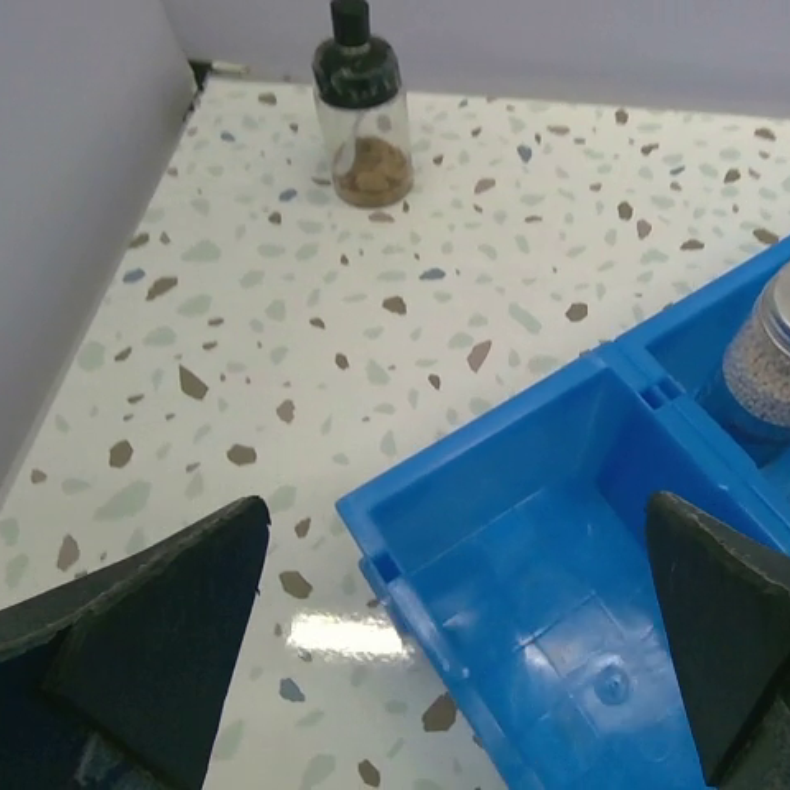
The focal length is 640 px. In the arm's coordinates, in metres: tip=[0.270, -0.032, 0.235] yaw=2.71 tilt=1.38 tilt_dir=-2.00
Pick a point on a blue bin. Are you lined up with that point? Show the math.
Blue bin: at (499, 539)
Where the gripper would land if it went straight down: (468, 662)
Gap right in the picture ≈ 0.016 m
Gap up in the picture ≈ 0.067 m
Picture right, in the arm's axes = (cos(yaw), sin(yaw)) = (cos(2.71), sin(2.71)) = (-0.908, 0.418)
Picture up, in the arm's axes = (-sin(yaw), cos(yaw)) = (-0.418, -0.908)
Move = gap right × picture right + gap up × picture up = 0.016 × (-0.908, 0.418) + 0.067 × (-0.418, -0.908) = (-0.043, -0.054) m
New position = tip + move = (0.270, -0.032) + (-0.043, -0.054) = (0.227, -0.086) m
Length of the move = √((-0.043)² + (-0.054)²) = 0.069 m
Lined up (within 0.02 m)? 0.069 ≥ 0.02, so no
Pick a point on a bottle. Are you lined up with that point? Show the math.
Bottle: at (359, 97)
Where the gripper would land if it went straight down: (468, 662)
Gap right in the picture ≈ -0.079 m
Gap up in the picture ≈ 0.340 m
Picture right, in the arm's axes = (cos(yaw), sin(yaw)) = (cos(2.71), sin(2.71)) = (-0.908, 0.418)
Picture up, in the arm's axes = (-sin(yaw), cos(yaw)) = (-0.418, -0.908)
Move = gap right × picture right + gap up × picture up = -0.079 × (-0.908, 0.418) + 0.340 × (-0.418, -0.908) = (-0.070, -0.342) m
New position = tip + move = (0.270, -0.032) + (-0.070, -0.342) = (0.200, -0.374) m
Length of the move = √((-0.070)² + (-0.342)²) = 0.349 m
Lined up (within 0.02 m)? 0.349 ≥ 0.02, so no
